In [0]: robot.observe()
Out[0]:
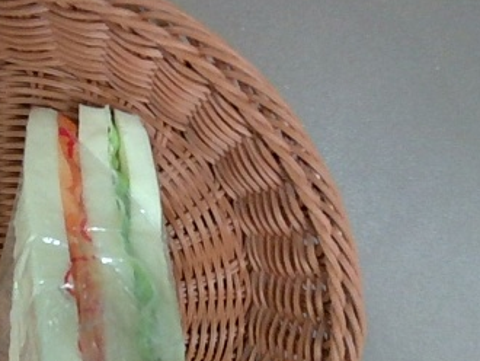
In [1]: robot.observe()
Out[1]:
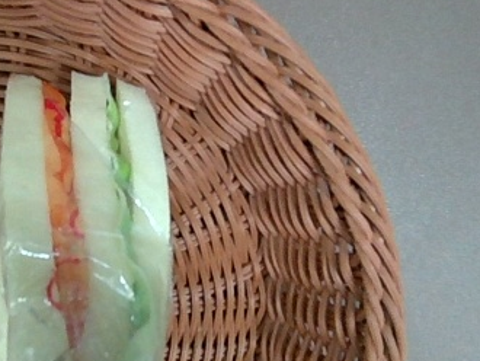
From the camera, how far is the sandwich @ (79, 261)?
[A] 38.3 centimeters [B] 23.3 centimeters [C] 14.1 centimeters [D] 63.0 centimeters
C
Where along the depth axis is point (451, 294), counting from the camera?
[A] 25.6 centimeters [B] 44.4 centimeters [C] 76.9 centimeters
A
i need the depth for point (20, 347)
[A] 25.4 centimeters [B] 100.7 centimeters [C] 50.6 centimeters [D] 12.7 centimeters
D
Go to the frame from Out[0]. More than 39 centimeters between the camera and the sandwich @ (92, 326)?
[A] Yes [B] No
B
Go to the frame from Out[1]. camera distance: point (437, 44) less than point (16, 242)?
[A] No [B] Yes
A
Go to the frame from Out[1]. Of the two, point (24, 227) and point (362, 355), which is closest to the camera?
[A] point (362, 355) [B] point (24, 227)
B
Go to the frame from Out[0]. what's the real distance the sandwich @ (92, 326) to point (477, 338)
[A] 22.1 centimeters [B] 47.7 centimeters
A
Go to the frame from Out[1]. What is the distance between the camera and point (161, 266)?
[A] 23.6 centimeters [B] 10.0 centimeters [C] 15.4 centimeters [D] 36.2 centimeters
C
